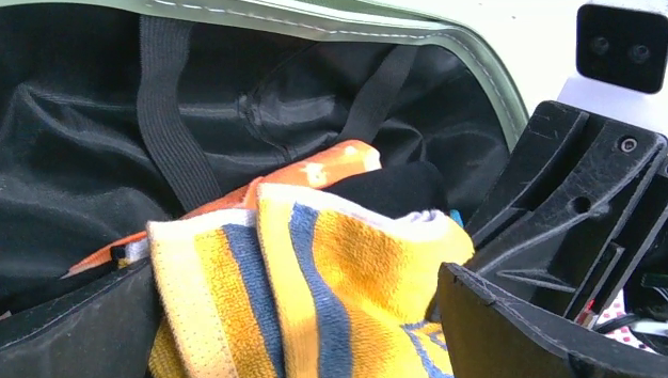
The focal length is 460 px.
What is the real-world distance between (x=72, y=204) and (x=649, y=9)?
255 mm

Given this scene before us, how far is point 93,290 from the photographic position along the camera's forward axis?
107 millimetres

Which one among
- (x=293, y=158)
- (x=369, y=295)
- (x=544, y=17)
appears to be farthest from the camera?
(x=544, y=17)

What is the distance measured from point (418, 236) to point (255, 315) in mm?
71

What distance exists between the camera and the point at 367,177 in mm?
235

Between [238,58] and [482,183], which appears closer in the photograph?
[238,58]

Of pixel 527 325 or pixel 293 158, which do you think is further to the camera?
pixel 293 158

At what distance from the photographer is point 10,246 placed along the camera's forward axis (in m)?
0.162

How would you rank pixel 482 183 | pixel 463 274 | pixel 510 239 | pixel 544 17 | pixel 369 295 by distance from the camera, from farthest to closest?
pixel 544 17
pixel 482 183
pixel 510 239
pixel 369 295
pixel 463 274

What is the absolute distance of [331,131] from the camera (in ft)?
0.938

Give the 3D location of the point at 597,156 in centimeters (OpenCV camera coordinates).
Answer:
(11.5, -1.4, 20.7)

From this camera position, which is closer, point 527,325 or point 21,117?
point 527,325

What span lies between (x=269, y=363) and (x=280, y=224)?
0.043 m

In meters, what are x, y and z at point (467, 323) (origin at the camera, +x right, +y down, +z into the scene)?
(0.034, 0.034, 0.118)

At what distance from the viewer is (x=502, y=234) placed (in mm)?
203

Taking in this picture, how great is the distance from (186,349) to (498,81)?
300 millimetres

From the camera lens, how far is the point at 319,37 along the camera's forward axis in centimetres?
21.3

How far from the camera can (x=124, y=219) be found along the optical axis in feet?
0.630

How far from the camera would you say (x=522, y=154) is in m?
0.227

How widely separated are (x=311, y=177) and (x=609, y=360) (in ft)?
0.569

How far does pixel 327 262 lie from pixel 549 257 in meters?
0.116

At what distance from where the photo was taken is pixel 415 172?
0.258 meters

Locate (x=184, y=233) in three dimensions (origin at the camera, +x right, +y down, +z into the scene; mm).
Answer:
(-45, 13, 137)
